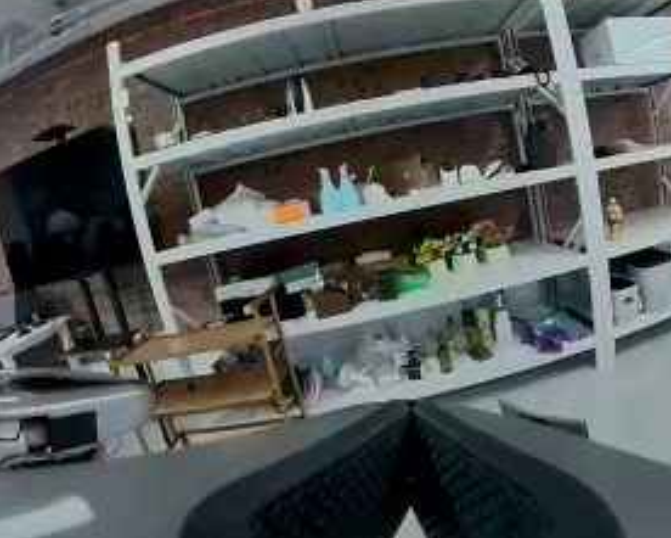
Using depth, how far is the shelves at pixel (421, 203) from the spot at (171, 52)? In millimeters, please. 1205mm.
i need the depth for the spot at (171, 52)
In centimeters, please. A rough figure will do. 136cm.
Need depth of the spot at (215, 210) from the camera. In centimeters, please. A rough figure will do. 178cm.
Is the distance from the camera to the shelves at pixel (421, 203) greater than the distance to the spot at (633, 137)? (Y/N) N.
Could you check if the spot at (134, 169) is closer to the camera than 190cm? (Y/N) Y.
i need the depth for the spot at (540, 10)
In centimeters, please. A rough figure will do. 138cm.
